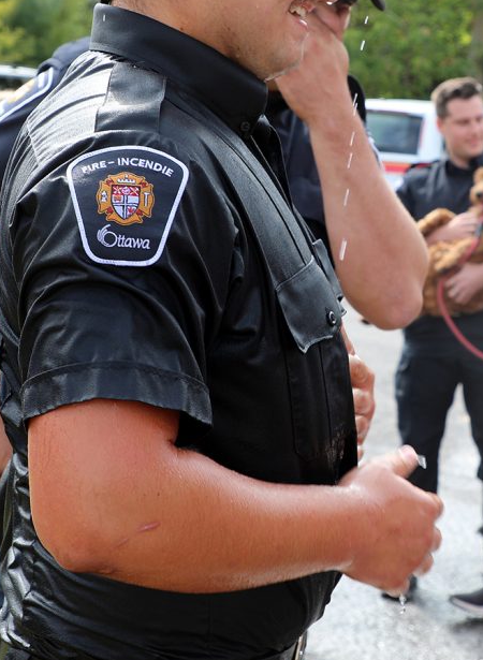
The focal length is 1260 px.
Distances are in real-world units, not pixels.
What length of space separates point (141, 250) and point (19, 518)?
1.74 ft

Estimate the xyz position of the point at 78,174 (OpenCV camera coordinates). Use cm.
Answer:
(-18, -17, 140)

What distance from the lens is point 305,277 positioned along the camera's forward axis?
1619mm

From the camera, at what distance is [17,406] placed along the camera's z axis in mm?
1620

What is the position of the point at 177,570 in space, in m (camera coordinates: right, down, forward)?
(-0.07, 0.27, 1.45)

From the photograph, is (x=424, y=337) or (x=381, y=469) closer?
(x=381, y=469)

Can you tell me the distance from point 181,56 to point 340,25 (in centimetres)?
114

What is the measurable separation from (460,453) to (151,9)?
19.1ft

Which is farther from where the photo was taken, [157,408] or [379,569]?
[379,569]

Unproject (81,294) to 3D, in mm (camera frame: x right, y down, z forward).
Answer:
(-171, -38, 1348)

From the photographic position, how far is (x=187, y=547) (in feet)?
4.70

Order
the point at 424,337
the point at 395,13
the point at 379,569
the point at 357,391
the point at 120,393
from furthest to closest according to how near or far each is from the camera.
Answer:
the point at 395,13 → the point at 424,337 → the point at 357,391 → the point at 379,569 → the point at 120,393

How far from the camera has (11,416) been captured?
1.65 metres

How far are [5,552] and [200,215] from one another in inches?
25.5

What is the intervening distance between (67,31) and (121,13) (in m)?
33.2

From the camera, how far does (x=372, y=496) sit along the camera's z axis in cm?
161

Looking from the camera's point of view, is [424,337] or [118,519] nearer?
[118,519]

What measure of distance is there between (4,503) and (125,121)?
653mm

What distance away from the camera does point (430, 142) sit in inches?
502

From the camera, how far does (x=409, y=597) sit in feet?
17.2

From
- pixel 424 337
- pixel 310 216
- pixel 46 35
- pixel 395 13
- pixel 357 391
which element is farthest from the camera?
pixel 46 35

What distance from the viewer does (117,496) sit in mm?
1367

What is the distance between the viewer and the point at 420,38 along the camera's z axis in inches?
902
